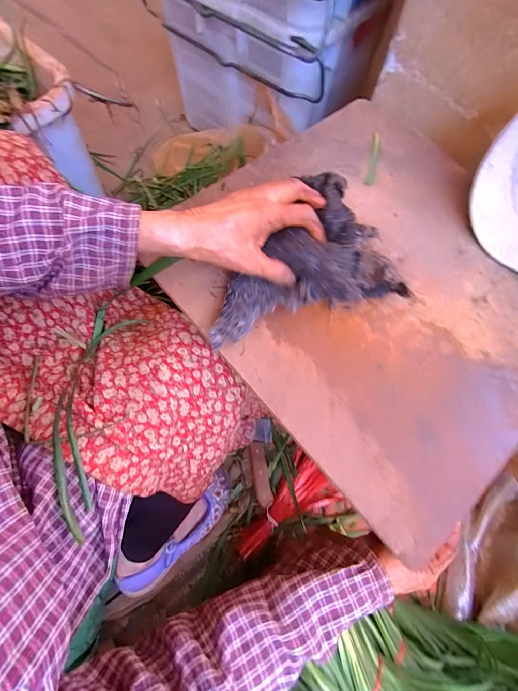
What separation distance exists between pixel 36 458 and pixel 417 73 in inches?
28.77

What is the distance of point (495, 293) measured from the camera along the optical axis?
0.381 metres

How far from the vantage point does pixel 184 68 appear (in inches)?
32.50

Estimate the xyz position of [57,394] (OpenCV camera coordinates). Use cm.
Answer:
(-21.7, 5.3, 34.8)

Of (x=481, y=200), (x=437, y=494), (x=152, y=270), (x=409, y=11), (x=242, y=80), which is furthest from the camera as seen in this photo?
(x=242, y=80)

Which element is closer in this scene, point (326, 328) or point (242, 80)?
point (326, 328)

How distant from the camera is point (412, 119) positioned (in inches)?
21.88

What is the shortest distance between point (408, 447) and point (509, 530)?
0.504 meters

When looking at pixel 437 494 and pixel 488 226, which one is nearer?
pixel 437 494

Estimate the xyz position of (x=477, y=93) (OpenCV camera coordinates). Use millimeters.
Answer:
(313, -360, 463)

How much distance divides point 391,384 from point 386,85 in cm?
52.9

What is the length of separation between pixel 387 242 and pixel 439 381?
0.562 feet

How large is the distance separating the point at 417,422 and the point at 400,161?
1.164ft

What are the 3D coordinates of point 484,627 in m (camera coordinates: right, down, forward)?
(0.379, 0.474, 0.544)

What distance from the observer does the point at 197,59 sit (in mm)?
784

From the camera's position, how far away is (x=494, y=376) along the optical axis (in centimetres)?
34.6

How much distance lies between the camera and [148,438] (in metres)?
0.335

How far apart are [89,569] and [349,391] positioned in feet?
1.001

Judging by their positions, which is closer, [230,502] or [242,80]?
[230,502]

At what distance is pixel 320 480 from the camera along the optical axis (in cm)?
60.4

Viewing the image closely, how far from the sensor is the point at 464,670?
460 mm

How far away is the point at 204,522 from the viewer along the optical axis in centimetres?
56.7

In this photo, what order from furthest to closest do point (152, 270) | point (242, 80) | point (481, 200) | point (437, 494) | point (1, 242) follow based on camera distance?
point (242, 80) > point (481, 200) > point (152, 270) > point (437, 494) > point (1, 242)
